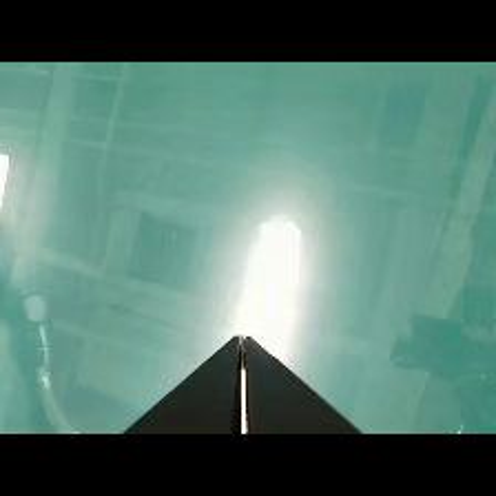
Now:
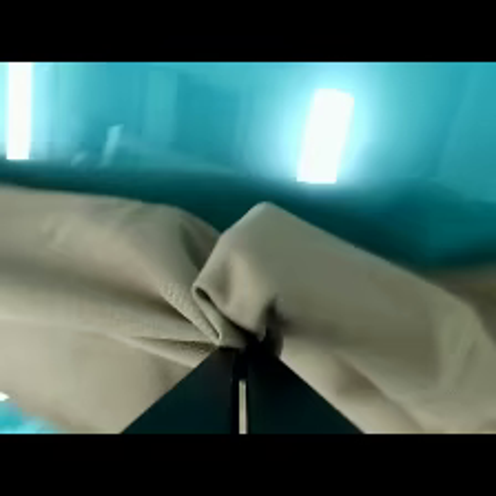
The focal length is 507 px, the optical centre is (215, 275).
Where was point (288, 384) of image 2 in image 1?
on the gripper
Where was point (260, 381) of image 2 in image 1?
on the gripper
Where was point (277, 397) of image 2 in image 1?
on the gripper
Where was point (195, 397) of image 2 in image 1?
on the gripper
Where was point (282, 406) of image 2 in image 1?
on the gripper
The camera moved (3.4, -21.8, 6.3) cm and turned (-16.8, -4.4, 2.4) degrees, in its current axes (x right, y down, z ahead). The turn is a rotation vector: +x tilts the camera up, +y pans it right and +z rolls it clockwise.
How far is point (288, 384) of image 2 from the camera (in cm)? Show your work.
In image 1: it moves with the camera, so can't triangulate
Depth by eye: about 12.6 cm
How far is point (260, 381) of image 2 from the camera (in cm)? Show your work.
In image 1: it moves with the camera, so can't triangulate
Depth by eye: about 13.1 cm
